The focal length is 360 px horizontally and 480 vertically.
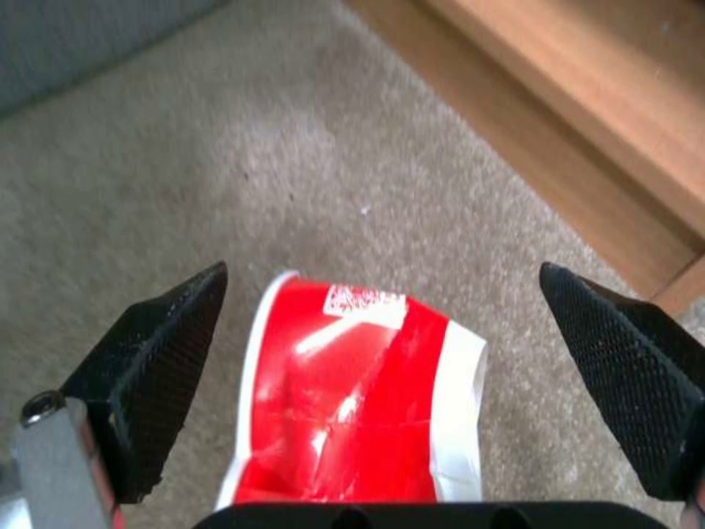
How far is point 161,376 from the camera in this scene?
0.260ft

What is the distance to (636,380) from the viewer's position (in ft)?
0.263

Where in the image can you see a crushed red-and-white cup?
(352, 396)

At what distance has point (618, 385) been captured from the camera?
0.085 metres

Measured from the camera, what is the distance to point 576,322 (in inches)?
3.96

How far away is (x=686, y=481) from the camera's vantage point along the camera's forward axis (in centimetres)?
7.2

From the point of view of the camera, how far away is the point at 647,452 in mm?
78

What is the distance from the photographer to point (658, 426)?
75 mm
